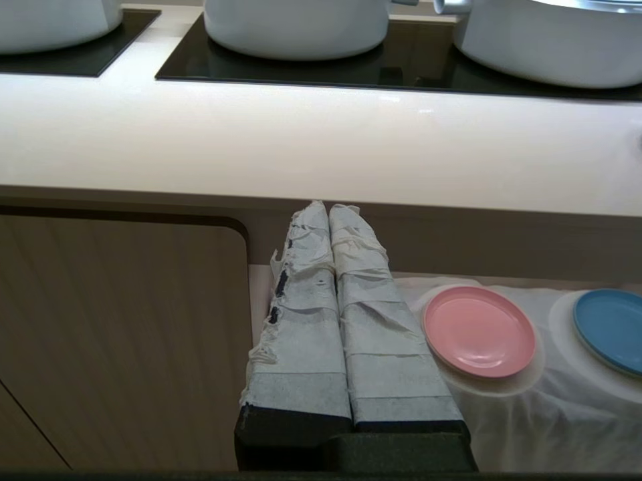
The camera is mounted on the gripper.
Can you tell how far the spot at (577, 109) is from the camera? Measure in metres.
0.626
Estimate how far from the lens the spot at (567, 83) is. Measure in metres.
0.661
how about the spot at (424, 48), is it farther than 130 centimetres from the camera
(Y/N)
N
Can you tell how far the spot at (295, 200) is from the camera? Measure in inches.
16.9
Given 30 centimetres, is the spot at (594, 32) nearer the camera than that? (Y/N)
N
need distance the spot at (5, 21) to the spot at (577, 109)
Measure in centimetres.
83.0
